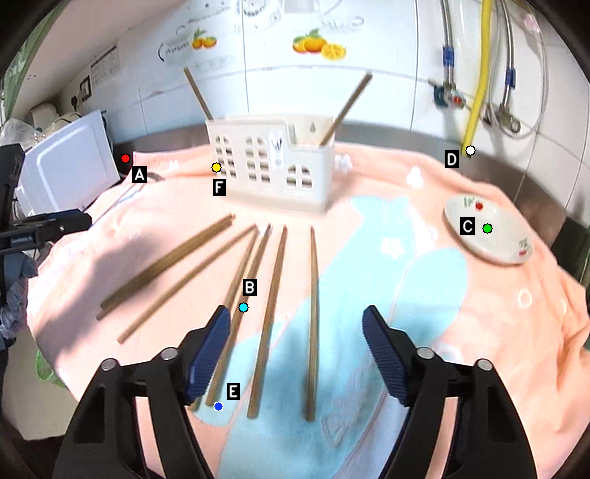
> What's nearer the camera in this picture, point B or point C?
point B
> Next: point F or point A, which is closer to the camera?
point F
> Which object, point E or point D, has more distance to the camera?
point D
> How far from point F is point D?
about 483 mm
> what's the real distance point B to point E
about 104 mm
